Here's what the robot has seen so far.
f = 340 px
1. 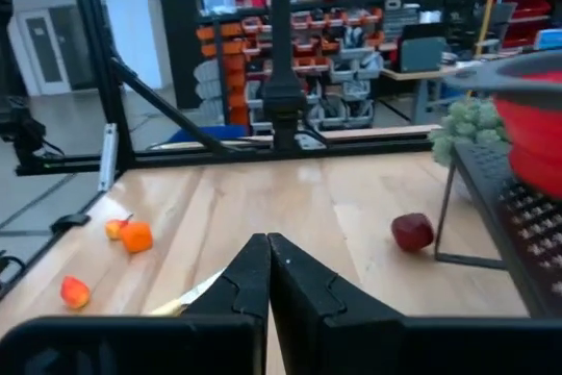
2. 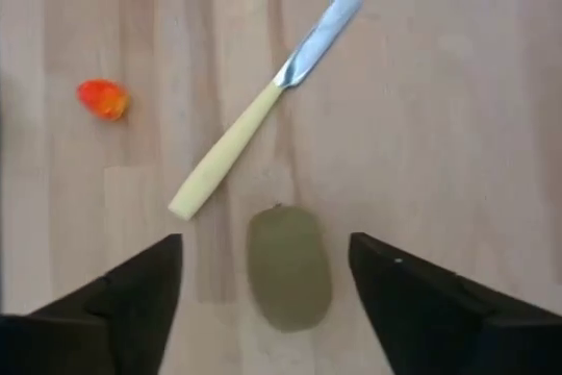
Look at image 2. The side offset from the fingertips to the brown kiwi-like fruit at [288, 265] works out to 0.02m to the right.
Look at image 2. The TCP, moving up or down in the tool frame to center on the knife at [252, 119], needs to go 0.02m up.
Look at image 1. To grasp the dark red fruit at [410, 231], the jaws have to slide right.
